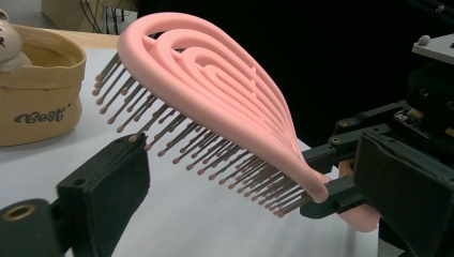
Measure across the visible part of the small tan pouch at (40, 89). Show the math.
Real size ≈ 9.6 cm
Endpoints: (37, 140), (45, 31)
Apparent size = √((45 − 37)² + (140 − 31)²) = 109 px
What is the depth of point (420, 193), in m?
0.06
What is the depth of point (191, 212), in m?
0.22
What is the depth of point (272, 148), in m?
0.08
